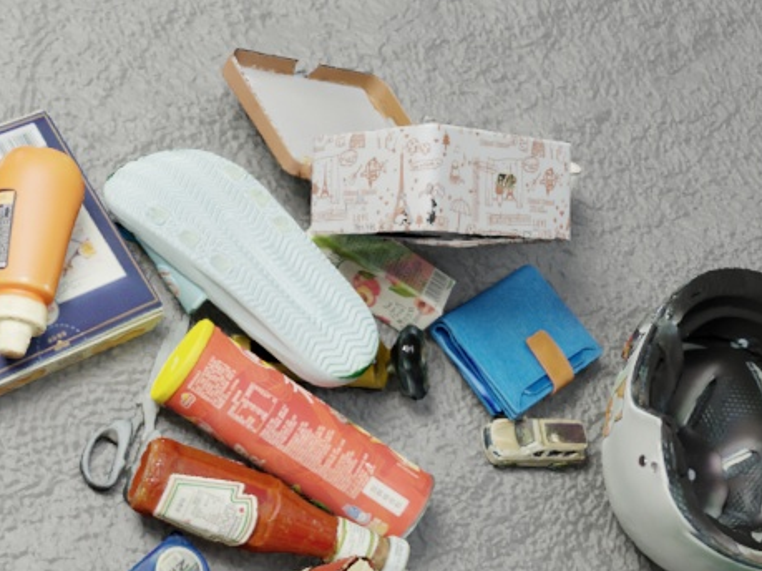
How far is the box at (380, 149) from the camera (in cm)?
119.3
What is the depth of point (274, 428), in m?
1.097
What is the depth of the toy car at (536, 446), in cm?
124.8
